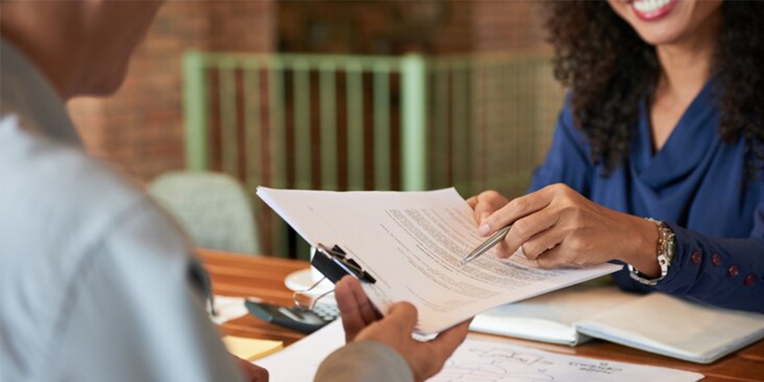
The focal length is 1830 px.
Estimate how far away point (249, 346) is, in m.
1.689
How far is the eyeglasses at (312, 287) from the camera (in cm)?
186.1
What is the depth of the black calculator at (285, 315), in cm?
179.9
